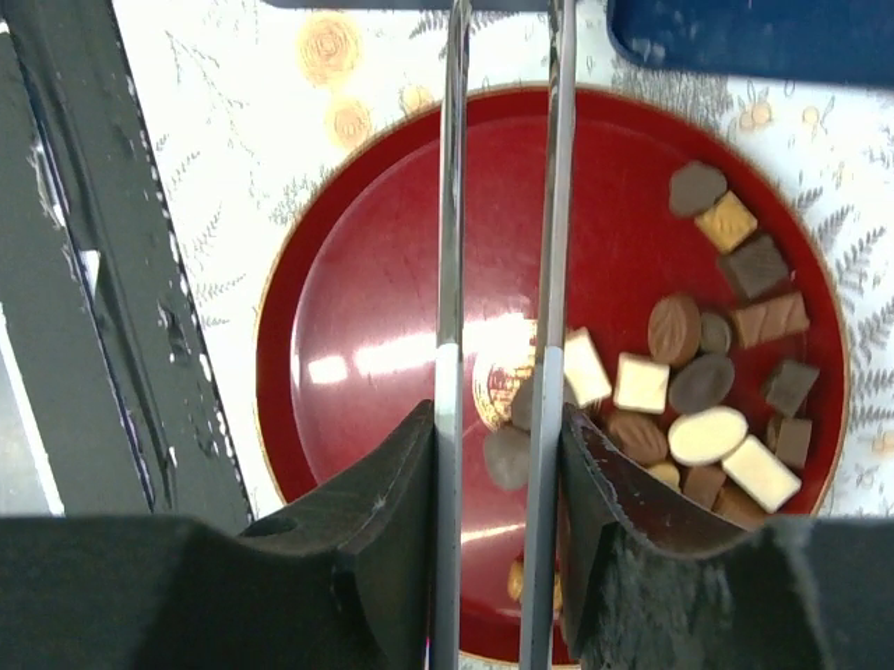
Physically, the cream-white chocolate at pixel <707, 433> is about 4.0 centimeters in length.
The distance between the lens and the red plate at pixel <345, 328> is 33.6 centimeters.
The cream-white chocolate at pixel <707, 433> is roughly 2.6 centimeters across.
